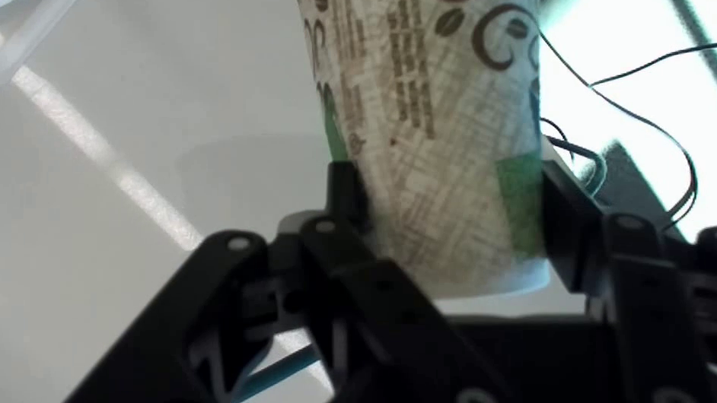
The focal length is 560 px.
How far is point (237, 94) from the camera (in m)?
0.351
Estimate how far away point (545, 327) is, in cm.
9.5
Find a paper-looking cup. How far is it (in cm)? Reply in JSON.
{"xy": [416, 84], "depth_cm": 14.7}
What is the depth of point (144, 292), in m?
0.348
